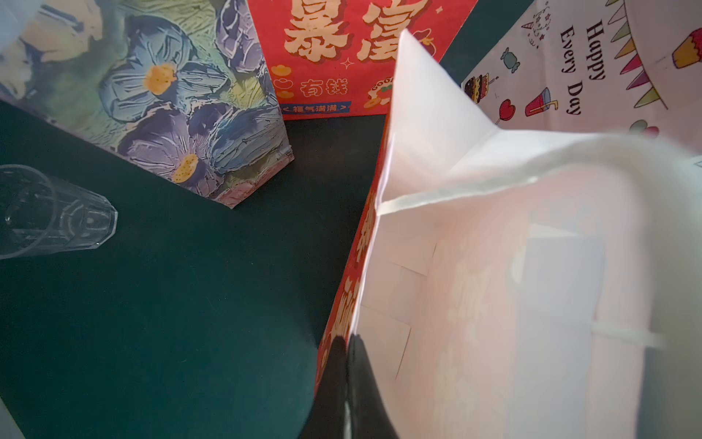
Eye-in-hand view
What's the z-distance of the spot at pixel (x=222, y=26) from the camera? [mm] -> 134 millimeters
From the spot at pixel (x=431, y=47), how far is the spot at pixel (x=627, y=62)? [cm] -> 16.0 centimeters
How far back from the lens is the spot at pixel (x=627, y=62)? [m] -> 0.190 meters
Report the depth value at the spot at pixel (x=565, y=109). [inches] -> 9.4 inches
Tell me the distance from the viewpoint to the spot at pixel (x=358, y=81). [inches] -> 12.0 inches
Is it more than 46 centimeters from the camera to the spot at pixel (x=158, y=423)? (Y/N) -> N
